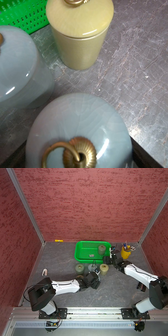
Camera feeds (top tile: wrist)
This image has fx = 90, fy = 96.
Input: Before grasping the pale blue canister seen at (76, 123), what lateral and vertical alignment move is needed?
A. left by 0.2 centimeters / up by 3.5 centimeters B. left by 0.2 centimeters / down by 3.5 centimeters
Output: A. left by 0.2 centimeters / up by 3.5 centimeters
